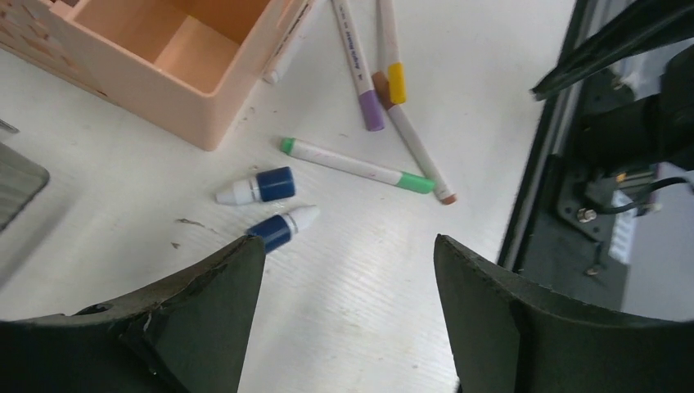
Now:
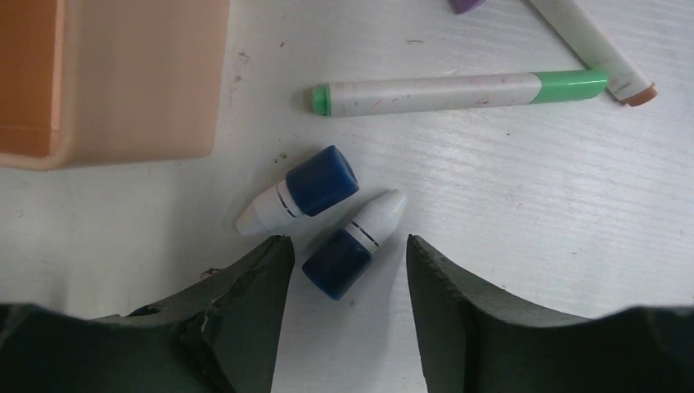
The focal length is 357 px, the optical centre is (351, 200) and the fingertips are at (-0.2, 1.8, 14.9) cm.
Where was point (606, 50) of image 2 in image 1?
[435, 170]
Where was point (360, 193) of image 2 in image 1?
[294, 203]
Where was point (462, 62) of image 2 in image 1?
[365, 153]
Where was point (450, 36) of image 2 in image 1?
[361, 139]
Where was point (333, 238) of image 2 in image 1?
[273, 218]
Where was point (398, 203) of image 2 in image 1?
[315, 213]
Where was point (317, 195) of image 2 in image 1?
[273, 188]
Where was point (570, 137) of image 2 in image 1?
[414, 211]
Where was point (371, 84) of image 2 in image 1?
[316, 146]
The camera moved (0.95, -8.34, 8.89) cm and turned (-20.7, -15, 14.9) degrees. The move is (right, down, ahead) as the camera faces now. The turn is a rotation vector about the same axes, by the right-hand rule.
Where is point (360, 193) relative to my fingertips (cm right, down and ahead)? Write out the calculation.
Same point in image 1: (294, 203)
Lens distortion: small
Without the rotation = (294, 203) rotated by (20.7, 15, -14.9) degrees = (373, 73)
Disparity in y = 73 - 193 = -120 px
Pixels from centre = 73 - 200 = -127 px
Depth = (focal length * move down - pixels from centre * move ahead) / disparity = (357 * (-8.34) - (-127) * 8.89) / (-120) = (-2977.38 - (-1129.03)) / (-120) = -1848.35 / (-120) = 15.4 cm
Right of the camera = (x - centre x) * depth / focal length = (360 - 351) * 15.4 / 357 = 0.4 cm
Down from the camera = (y - centre y) * depth / focal length = (193 - 200) * 15.4 / 357 = -0.3 cm
Offset = (right, down, depth) - fingertips = (0.4, -0.3, 15.4) - (-0.2, 1.8, 14.9) = (0.6, -2.1, 0.5) cm
Would the fingertips close on that exact spot? no
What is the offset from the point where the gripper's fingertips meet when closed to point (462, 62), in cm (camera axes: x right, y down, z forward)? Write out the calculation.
Same point in image 1: (365, 153)
Lens distortion: small
Without the rotation = (365, 153) rotated by (20.7, 15, -14.9) degrees = (436, -12)
Disparity in y = -12 - 62 = -74 px
Pixels from centre = -12 - 200 = -212 px
Depth = (focal length * move down - pixels from centre * move ahead) / disparity = (357 * (-8.34) - (-212) * 8.89) / (-74) = (-2977.38 - (-1884.68)) / (-74) = -1092.7 / (-74) = 14.8 cm
Right of the camera = (x - centre x) * depth / focal length = (462 - 351) * 14.8 / 357 = 4.6 cm
Down from the camera = (y - centre y) * depth / focal length = (62 - 200) * 14.8 / 357 = -5.7 cm
Offset = (right, down, depth) - fingertips = (4.6, -5.7, 14.8) - (-0.2, 1.8, 14.9) = (4.8, -7.5, -0.1) cm
Would the fingertips close on that exact spot? no
